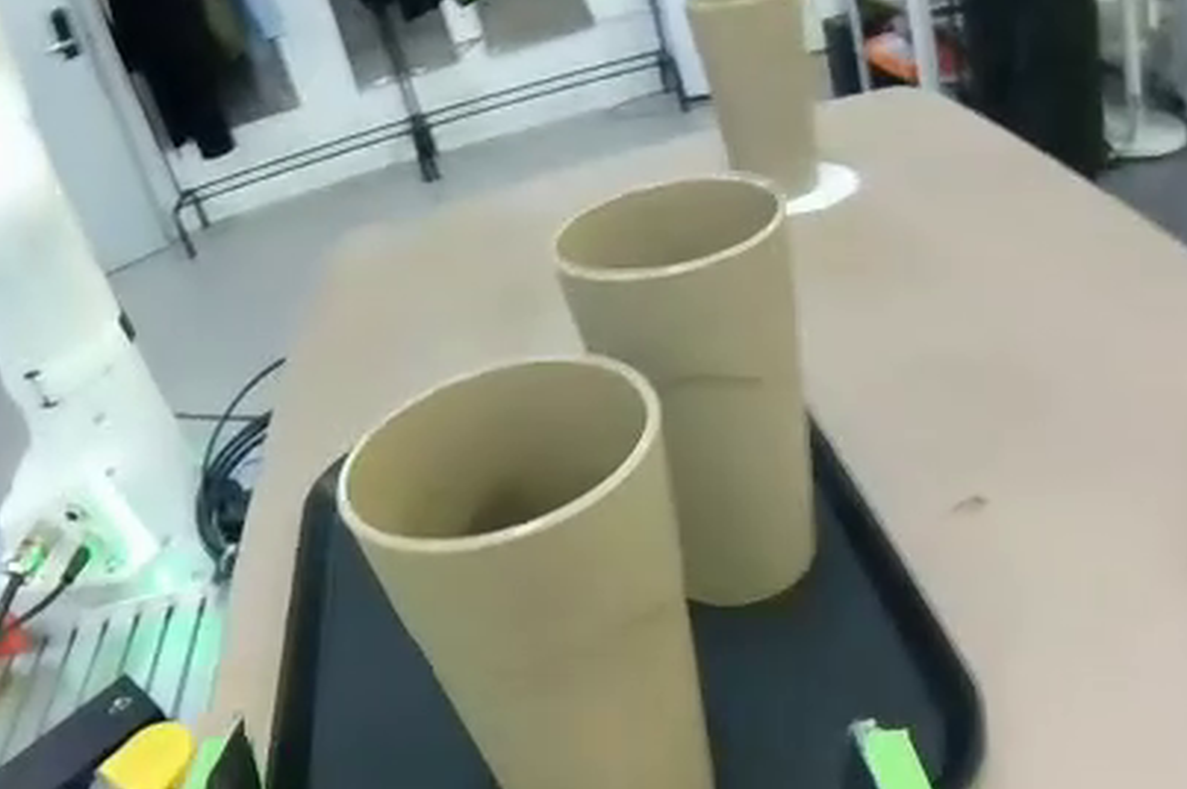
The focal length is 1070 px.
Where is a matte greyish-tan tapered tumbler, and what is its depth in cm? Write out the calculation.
Pixel: (596, 725)
Edges: (421, 644), (683, 606)
Span in pixels = sqrt((683 - 421)^2 + (644 - 606)^2) = 265 px
True span ≈ 7.0 cm
Depth = focal length * true span / span in pixels = 1070 * 7.0 / 265 = 28.3 cm
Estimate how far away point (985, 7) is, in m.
2.037
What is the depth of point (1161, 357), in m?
0.484
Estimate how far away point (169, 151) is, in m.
3.700
